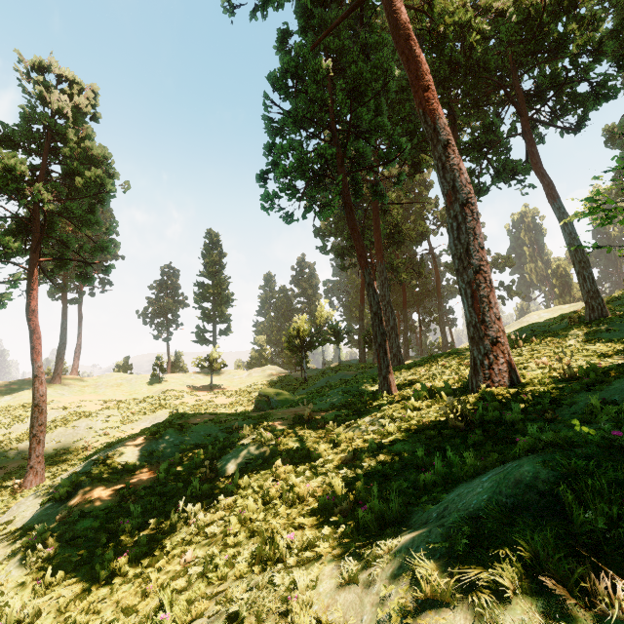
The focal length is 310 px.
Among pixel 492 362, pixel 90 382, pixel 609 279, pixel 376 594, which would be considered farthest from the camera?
pixel 609 279

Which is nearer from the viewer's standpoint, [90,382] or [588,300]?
[588,300]

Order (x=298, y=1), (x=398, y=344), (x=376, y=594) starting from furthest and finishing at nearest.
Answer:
(x=398, y=344)
(x=298, y=1)
(x=376, y=594)

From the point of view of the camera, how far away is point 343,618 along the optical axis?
2.88m

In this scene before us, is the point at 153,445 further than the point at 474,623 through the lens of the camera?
Yes

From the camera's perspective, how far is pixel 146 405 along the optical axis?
92.8ft

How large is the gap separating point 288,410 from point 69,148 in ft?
63.3

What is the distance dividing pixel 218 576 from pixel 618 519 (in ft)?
17.5

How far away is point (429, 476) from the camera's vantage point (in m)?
5.05

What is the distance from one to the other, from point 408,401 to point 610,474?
26.8 ft

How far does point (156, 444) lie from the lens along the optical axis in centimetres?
1289

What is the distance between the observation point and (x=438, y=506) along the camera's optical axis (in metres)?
3.82

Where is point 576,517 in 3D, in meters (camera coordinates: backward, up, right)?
(-2.56, -1.69, 2.17)

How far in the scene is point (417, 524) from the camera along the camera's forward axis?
12.3 ft

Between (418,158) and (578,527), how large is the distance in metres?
31.8

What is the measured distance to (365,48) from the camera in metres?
16.6

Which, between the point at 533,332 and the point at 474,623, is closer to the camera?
the point at 474,623

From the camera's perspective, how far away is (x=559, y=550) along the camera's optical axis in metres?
2.29

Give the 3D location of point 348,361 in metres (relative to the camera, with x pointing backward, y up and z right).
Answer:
(-47.84, -7.55, 5.61)

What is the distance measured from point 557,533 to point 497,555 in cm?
50

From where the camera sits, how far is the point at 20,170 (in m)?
14.5

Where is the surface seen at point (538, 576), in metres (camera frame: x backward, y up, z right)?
(-2.27, -1.92, 1.65)

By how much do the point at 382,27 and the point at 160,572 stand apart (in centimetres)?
3732
